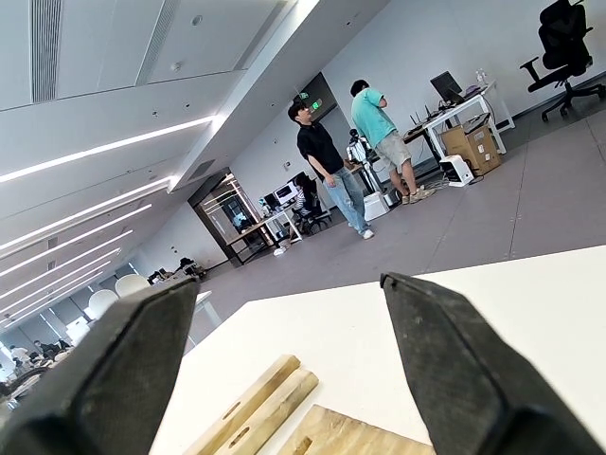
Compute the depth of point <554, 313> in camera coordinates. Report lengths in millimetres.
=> 295 mm.
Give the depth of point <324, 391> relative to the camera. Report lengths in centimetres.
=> 38.6 cm.
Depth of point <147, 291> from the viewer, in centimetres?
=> 7.7 cm.
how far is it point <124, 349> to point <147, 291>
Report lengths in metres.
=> 0.019 m.
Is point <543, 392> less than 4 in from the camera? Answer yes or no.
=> Yes.
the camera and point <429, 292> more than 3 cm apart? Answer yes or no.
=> Yes.
